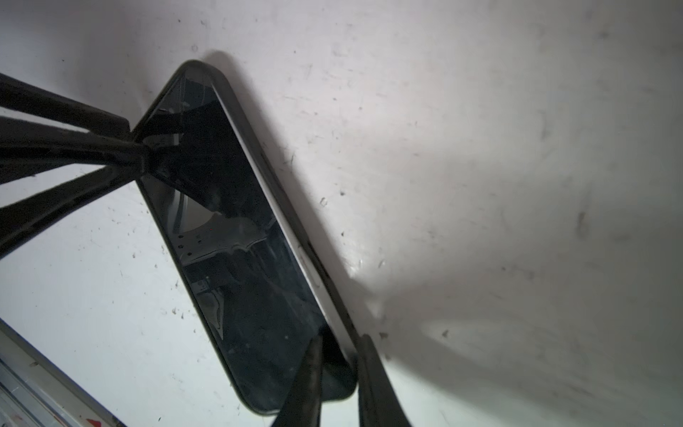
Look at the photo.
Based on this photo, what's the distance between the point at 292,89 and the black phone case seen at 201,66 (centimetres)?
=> Approx. 3.9 cm.
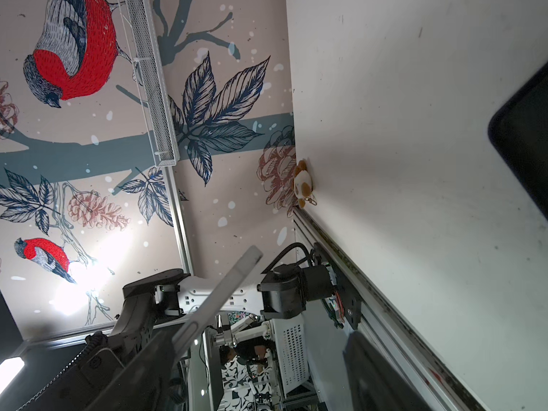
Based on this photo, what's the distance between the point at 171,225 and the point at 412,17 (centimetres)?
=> Approx. 71.1 cm.
